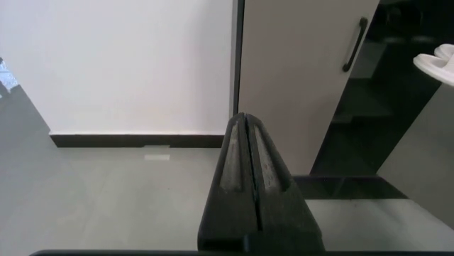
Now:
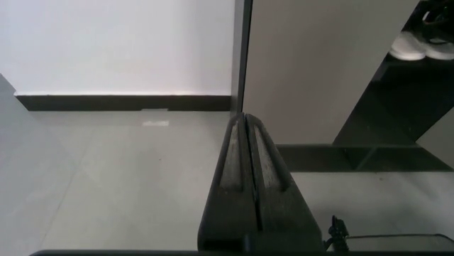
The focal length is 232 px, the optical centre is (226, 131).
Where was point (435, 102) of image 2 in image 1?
[386, 142]
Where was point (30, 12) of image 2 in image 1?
[76, 74]
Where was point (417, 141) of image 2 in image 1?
[377, 172]
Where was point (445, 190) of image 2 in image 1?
[408, 214]
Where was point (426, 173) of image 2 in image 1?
[393, 199]
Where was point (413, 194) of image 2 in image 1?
[381, 217]
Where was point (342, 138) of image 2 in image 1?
[317, 170]
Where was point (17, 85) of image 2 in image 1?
[52, 126]
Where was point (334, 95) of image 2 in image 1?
[304, 138]
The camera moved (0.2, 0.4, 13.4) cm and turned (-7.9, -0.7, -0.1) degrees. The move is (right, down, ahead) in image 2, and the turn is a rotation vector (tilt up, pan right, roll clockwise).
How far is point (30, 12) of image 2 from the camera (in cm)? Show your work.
Same point in image 1: (76, 74)
Lens distortion: small
Corrected for the turn = (76, 74) rotated by (7.9, 0.7, 0.1) degrees = (73, 39)
Disparity in x = 73 - 30 = 43 px
Pixels from centre = 73 - 226 = -153 px
Depth = (focal length * move right - pixels from centre * move ahead) / disparity = (232 * 0.2 - (-153) * 13.4) / 43 = (46.4 - (-2050.2)) / 43 = 2096.6 / 43 = 48.8 cm
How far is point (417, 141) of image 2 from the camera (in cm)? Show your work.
Same point in image 1: (377, 172)
Lens distortion: small
Corrected for the turn = (377, 172) rotated by (7.9, 0.7, 0.1) degrees = (379, 140)
Disparity in x = 379 - 417 = -38 px
Pixels from centre = 379 - 226 = 153 px
Depth = (focal length * move right - pixels from centre * move ahead) / disparity = (232 * 0.2 - 153 * 13.4) / (-38) = (46.4 - 2050.2) / (-38) = -2003.8 / (-38) = 52.7 cm
